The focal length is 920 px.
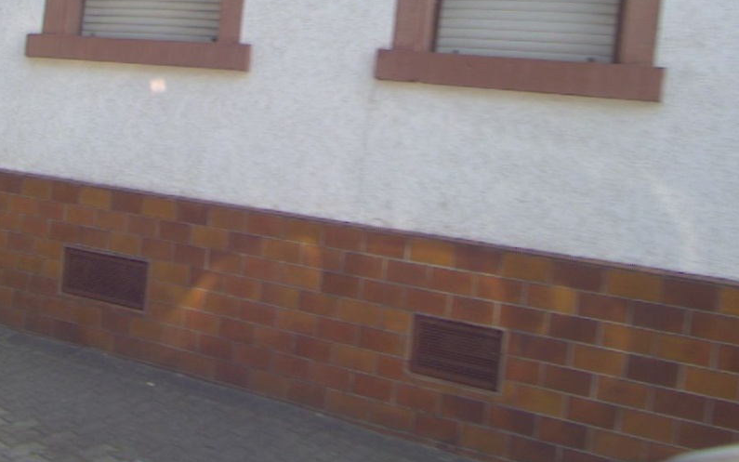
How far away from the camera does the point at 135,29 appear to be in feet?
19.0

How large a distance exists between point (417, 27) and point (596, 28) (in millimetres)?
898

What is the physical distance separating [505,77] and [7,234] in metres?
3.41

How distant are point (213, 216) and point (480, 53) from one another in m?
1.74

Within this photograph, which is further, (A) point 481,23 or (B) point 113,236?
(B) point 113,236

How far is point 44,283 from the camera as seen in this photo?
5807 mm

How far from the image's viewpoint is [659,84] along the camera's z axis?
4.37 meters

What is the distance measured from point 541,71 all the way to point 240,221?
6.08 ft

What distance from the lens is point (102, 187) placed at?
5.63m

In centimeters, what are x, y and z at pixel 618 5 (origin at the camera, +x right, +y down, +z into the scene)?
(122, -108, 463)

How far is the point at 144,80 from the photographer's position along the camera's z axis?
5.57 meters

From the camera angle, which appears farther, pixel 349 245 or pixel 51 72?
pixel 51 72

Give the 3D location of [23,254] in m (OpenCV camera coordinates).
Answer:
(-2.28, 0.15, 5.87)

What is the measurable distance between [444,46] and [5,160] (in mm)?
3096

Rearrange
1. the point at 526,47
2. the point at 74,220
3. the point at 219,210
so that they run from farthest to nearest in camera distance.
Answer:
the point at 74,220 → the point at 219,210 → the point at 526,47

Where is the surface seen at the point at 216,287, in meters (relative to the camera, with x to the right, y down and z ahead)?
(-0.90, 0.32, 5.29)

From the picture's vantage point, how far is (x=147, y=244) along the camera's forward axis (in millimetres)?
5441

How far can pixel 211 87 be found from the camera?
539 centimetres

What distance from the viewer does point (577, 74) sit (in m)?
4.52

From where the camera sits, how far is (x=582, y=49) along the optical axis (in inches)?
185

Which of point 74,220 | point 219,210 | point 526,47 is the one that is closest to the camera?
point 526,47

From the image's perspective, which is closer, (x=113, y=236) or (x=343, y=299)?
(x=343, y=299)

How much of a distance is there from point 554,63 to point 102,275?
299 centimetres
